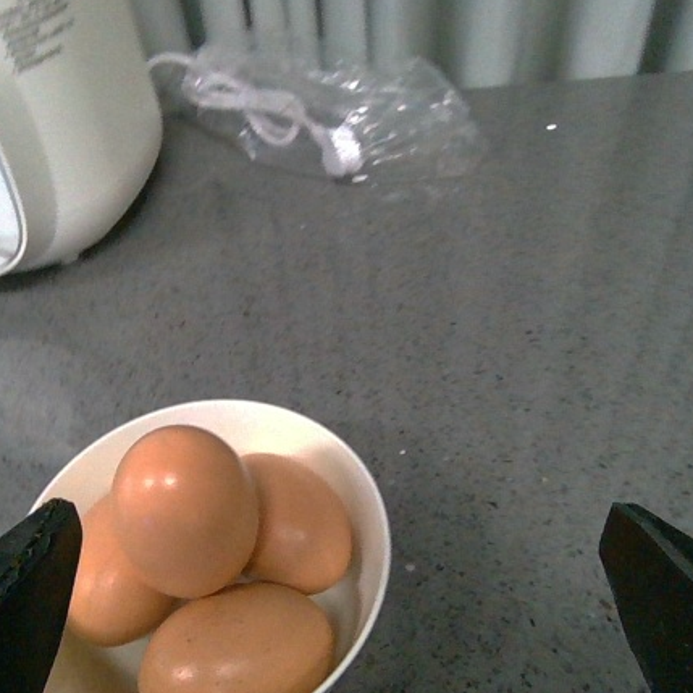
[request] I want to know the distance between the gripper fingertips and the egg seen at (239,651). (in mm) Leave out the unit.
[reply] 91
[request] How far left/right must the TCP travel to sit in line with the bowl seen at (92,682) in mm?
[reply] left: 63
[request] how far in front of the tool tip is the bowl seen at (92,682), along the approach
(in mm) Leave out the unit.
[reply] 44
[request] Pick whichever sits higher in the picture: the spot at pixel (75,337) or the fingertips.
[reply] the spot at pixel (75,337)
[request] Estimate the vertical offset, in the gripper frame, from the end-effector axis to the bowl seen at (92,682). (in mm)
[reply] down: 106
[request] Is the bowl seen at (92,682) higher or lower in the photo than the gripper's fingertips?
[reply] lower
